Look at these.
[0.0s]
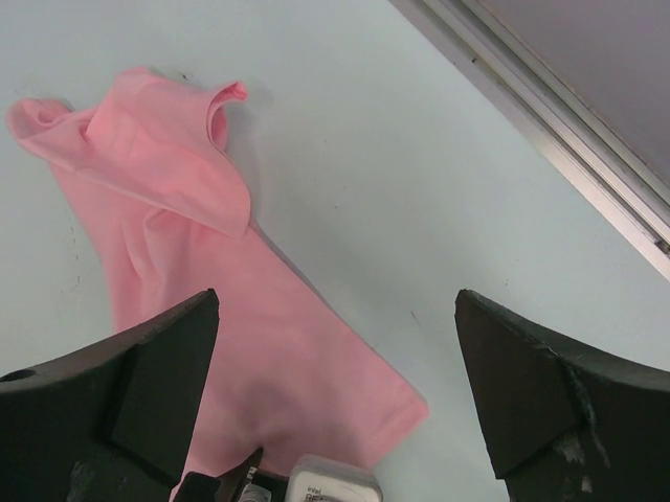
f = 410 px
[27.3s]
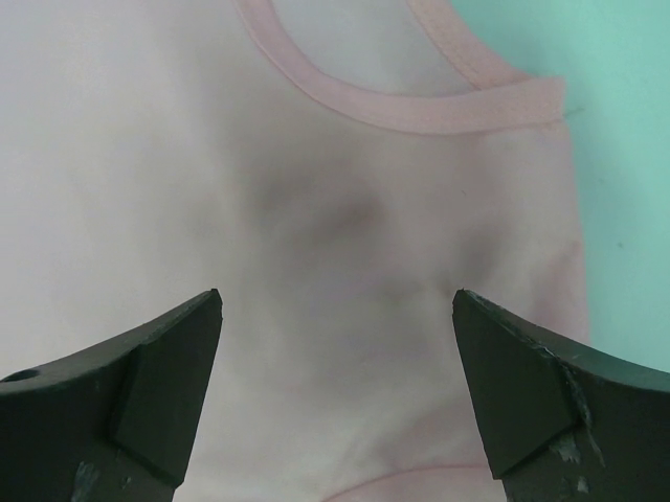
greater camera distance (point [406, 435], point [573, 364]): Point [406, 435].
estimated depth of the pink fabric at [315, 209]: 16.4 cm.
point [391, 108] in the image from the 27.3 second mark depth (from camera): 15.3 cm.
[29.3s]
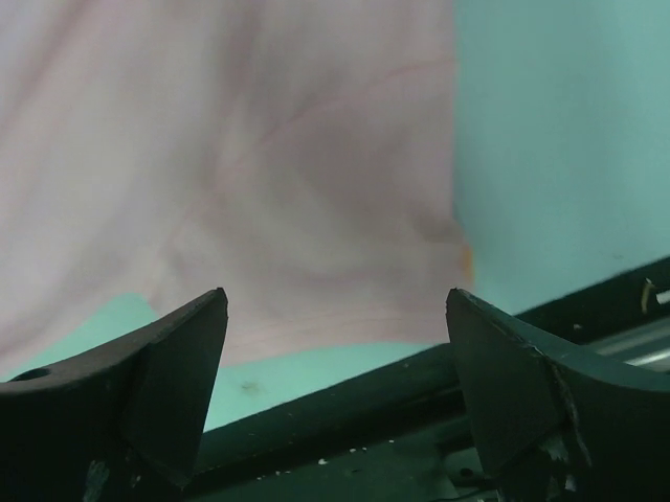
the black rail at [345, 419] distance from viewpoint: 23.3 cm.
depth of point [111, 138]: 18.8 cm.
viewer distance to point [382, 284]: 19.0 cm.
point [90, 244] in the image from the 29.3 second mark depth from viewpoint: 21.1 cm.
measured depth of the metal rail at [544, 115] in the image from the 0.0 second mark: 34.2 cm.
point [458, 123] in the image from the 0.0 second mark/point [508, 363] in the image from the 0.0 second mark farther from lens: Point [458, 123] in the image from the 0.0 second mark.
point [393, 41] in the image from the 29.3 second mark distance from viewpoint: 15.4 cm.
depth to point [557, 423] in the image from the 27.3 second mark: 7.8 cm.
